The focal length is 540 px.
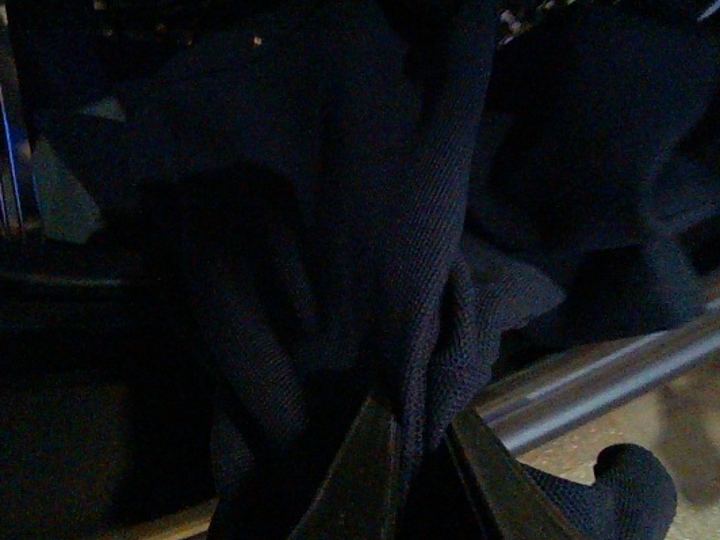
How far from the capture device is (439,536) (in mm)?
76

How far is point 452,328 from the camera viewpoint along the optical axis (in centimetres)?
8.5

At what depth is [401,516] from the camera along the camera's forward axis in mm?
80

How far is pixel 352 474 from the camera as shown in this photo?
69 millimetres

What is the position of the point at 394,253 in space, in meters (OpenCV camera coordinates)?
(0.006, -0.003, 0.089)

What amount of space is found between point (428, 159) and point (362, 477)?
5.6cm

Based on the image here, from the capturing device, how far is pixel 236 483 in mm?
104

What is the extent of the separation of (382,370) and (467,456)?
20 millimetres

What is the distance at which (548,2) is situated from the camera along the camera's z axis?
38.6cm

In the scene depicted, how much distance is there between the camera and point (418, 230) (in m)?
0.089

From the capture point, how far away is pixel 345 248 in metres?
0.123

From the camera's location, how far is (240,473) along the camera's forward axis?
0.105m

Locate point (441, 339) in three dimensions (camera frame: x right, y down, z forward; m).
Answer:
(0.013, 0.011, 0.085)

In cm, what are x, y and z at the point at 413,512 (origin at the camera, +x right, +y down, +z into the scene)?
(0.8, 3.7, 8.0)

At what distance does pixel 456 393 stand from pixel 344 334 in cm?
3.4

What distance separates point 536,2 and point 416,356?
15.14 inches
